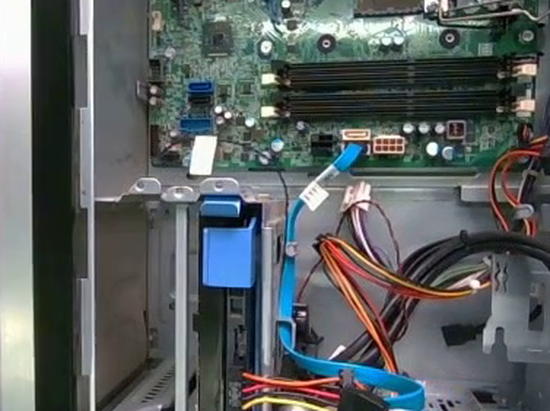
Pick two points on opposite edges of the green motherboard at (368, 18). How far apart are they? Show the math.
Actual size ≈ 24.1 cm
Edges: (150, 18), (534, 18)
Size in the image = 534 - 150 = 384 px
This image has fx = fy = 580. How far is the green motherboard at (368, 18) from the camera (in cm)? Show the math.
Depth = focal length * actual size / size in the image = 580 * 24.1 / 384 = 36.4 cm
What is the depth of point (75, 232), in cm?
25.6
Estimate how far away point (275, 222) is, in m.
0.302
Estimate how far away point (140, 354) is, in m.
0.397
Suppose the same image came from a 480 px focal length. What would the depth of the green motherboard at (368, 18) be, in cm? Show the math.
Depth = focal length * actual size / size in the image = 480 * 24.1 / 384 = 30.1 cm
